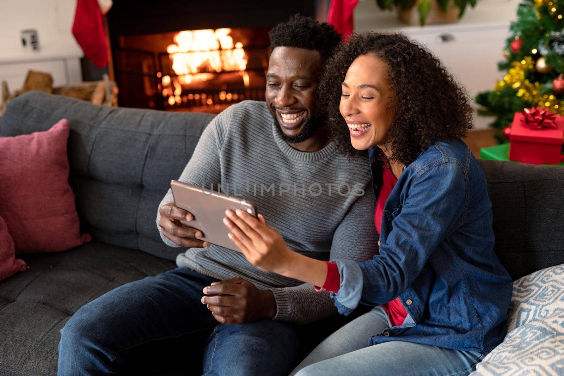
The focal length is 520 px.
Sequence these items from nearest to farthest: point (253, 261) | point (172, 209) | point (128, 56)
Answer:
point (253, 261)
point (172, 209)
point (128, 56)

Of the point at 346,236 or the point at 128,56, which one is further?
the point at 128,56

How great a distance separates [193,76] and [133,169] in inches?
72.8

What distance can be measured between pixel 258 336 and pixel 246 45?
2.57 metres

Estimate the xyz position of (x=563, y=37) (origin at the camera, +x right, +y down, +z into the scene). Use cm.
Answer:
(125, -67, 233)

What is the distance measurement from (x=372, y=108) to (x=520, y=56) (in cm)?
179

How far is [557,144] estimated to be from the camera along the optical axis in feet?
5.94

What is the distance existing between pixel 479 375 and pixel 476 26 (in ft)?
10.5

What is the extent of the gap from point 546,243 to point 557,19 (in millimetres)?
1447

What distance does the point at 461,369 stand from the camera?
42.9 inches

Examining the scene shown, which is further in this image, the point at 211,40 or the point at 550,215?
the point at 211,40

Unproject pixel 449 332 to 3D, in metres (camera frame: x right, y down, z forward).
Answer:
(0.35, 0.30, 1.10)

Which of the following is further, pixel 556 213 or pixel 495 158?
pixel 495 158

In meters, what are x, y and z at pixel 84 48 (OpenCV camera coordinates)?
(-1.11, -0.78, 2.94)

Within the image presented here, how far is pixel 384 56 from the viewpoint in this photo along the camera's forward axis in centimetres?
112

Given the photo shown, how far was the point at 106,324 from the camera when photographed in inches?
47.8

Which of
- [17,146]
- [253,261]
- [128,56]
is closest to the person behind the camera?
[253,261]

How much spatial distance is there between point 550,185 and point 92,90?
246 centimetres

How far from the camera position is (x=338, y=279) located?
1009mm

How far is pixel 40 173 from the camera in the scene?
1699mm

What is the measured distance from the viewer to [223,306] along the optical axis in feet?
4.01

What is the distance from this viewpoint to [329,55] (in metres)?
1.35

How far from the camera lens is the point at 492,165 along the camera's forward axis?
1391 mm
